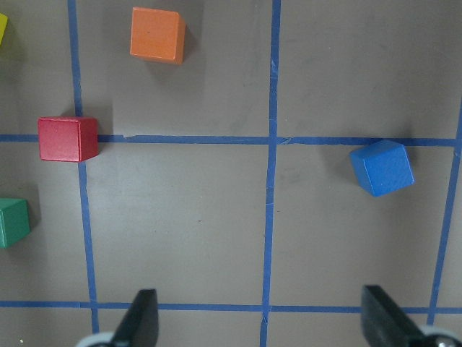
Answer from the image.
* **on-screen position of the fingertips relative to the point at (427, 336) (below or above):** above
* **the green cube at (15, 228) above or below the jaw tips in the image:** above
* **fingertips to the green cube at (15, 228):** 39.1 cm
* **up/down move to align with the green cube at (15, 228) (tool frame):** down: 4.1 cm
